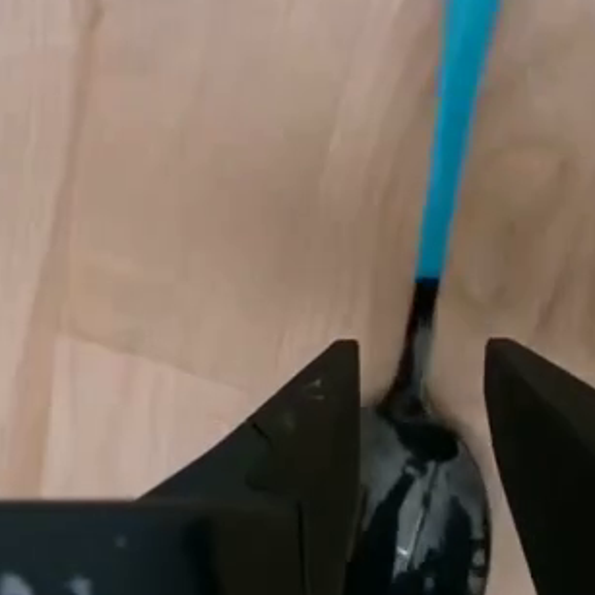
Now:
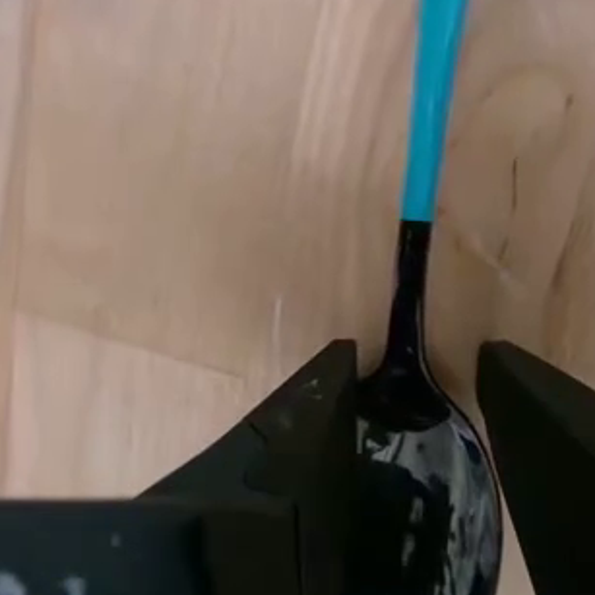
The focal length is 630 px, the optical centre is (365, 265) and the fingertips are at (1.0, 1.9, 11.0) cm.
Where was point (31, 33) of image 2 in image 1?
[83, 85]
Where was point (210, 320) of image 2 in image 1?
[236, 346]
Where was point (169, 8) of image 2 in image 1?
[211, 71]
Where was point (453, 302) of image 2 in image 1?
[456, 343]
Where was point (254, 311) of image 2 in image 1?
[276, 340]
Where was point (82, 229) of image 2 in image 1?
[122, 260]
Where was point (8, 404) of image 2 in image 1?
[45, 417]
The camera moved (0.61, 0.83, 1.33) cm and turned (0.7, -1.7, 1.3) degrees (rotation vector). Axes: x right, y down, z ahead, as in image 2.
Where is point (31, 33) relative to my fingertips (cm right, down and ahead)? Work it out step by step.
Same point in image 1: (83, 85)
Lens distortion: small
Corrected for the turn = (83, 85) rotated by (-0.7, 1.7, -1.3) degrees = (102, 102)
Disparity in x = 102 - 31 = 71 px
Pixels from centre = 102 - 365 = -263 px
Depth = (focal length * move right - pixels from centre * move ahead) / disparity = (630 * 0.61 - (-263) * 1.33) / 71 = (384.3 - (-349.79)) / 71 = 734.09 / 71 = 10.3 cm
Right of the camera = (x - centre x) * depth / focal length = (31 - 365) * 10.3 / 630 = -5.5 cm
Down from the camera = (y - centre y) * depth / focal length = (33 - 265) * 10.3 / 630 = -3.8 cm
Offset = (right, down, depth) - fingertips = (-5.5, -3.8, 10.3) - (1.0, 1.9, 11.0) = (-6.5, -5.7, -0.7) cm
If I closed now, would that point be between the fingertips? no
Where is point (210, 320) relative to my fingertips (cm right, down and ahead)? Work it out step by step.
Same point in image 1: (236, 346)
Lens distortion: small
Corrected for the turn = (236, 346) rotated by (-0.7, 1.7, -1.3) degrees = (257, 356)
Disparity in x = 257 - 210 = 47 px
Pixels from centre = 257 - 365 = -108 px
Depth = (focal length * move right - pixels from centre * move ahead) / disparity = (630 * 0.61 - (-108) * 1.33) / 47 = (384.3 - (-143.64)) / 47 = 527.94 / 47 = 11.2 cm
Right of the camera = (x - centre x) * depth / focal length = (210 - 365) * 11.2 / 630 = -2.8 cm
Down from the camera = (y - centre y) * depth / focal length = (320 - 265) * 11.2 / 630 = 1.0 cm
Offset = (right, down, depth) - fingertips = (-2.8, 1.0, 11.2) - (1.0, 1.9, 11.0) = (-3.8, -0.9, 0.2) cm
If I closed now, would that point be between the fingertips? maybe
